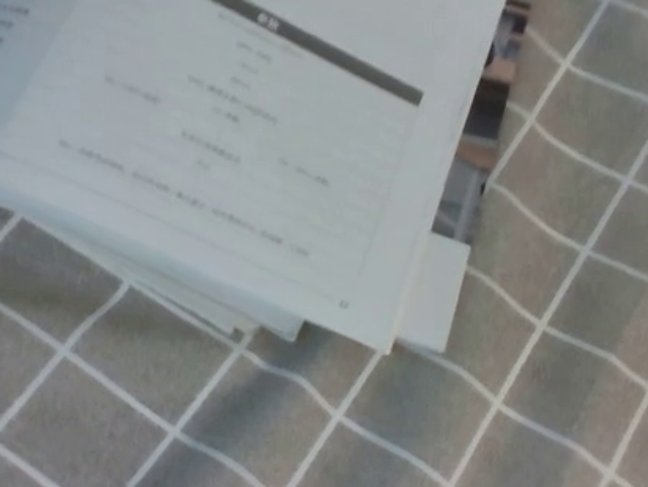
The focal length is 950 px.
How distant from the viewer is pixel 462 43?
0.40 meters

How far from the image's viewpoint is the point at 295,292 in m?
0.34

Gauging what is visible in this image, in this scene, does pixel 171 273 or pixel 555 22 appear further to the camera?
pixel 555 22

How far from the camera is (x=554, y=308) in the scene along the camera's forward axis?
37.1 centimetres

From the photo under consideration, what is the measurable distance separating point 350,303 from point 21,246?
0.393 feet

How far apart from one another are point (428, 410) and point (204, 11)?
0.566 ft

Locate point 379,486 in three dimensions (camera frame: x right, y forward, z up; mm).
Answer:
(19, 327, -84)

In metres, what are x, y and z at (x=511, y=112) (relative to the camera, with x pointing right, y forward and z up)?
(0.078, 0.403, 0.054)

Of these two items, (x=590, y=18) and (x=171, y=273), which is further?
(x=590, y=18)

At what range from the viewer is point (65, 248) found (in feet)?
1.13

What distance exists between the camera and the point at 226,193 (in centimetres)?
34.5

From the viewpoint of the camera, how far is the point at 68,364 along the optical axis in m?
0.32

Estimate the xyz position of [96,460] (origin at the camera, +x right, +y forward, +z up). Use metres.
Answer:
(-0.075, 0.313, -0.072)

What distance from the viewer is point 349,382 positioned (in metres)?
0.34

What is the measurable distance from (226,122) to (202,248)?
51mm

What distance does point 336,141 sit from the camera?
1.206 ft

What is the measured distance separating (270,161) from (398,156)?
5.2 cm

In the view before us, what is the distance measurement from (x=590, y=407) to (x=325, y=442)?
0.336 feet

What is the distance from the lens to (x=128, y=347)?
13.01 inches

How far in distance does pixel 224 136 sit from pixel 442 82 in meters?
0.10
